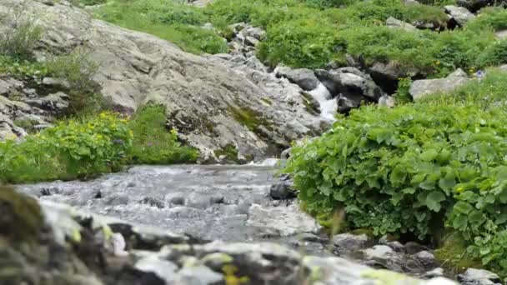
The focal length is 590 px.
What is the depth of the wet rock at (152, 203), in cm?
903.9
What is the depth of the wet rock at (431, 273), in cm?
594.9
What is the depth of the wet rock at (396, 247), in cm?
693.4
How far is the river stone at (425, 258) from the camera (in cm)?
660.2
